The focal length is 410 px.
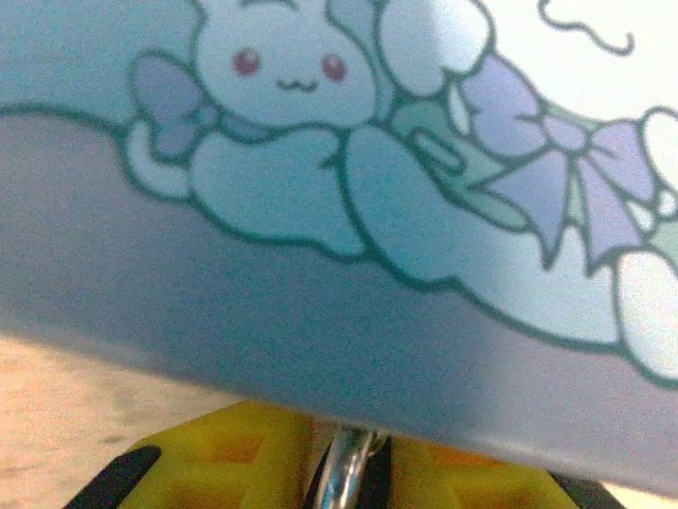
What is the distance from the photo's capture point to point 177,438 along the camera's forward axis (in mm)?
66

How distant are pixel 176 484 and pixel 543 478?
0.050 meters

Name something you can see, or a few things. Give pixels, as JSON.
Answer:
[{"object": "padlock", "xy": [339, 467]}]

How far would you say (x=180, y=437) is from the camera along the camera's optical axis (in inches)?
2.58

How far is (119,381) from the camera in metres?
0.089

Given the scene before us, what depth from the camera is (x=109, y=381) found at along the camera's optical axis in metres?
0.089

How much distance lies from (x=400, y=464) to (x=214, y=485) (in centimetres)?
2.7

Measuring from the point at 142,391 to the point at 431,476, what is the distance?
0.214ft

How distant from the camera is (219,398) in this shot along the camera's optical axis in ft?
0.304

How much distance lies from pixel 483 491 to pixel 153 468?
47mm

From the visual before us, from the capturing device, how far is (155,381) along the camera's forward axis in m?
0.091

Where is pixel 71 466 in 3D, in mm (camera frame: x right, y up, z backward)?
(-55, -44, -84)

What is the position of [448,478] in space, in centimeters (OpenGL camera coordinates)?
(1.5, -3.1, -5.6)

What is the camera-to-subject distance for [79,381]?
3.44 inches

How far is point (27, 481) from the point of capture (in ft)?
0.269
